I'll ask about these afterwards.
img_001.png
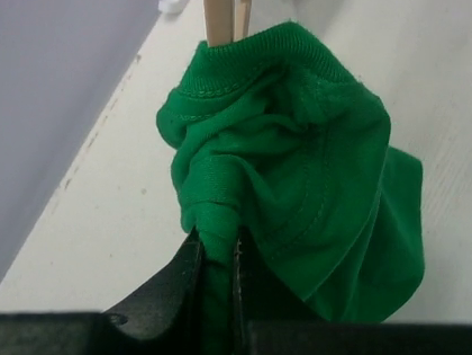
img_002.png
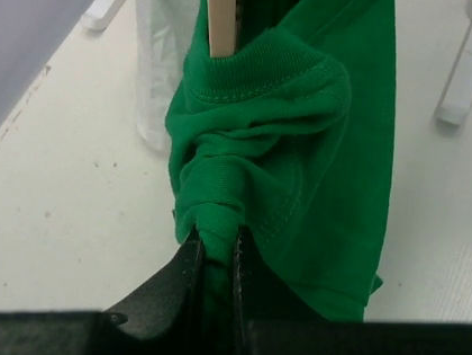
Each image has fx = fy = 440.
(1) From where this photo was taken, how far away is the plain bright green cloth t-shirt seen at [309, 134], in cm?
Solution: 15.0 centimetres
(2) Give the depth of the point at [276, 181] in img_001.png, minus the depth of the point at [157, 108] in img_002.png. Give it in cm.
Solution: -35.4 centimetres
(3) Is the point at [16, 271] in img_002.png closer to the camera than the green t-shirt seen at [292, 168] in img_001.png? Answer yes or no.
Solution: no
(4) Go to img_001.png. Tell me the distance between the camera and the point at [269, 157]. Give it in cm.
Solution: 14.2 centimetres
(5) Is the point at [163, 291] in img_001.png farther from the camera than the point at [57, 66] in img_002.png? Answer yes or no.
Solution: no
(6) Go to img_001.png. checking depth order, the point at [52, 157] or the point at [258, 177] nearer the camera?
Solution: the point at [258, 177]
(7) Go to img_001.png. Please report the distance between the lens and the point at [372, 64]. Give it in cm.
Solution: 53.9 centimetres
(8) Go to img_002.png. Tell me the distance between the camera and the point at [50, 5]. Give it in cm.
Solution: 68.7 centimetres
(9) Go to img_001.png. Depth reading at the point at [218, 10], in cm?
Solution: 11.9 centimetres
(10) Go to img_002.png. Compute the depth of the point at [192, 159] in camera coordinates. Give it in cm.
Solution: 13.8 centimetres
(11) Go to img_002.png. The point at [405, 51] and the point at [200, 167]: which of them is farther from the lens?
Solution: the point at [405, 51]
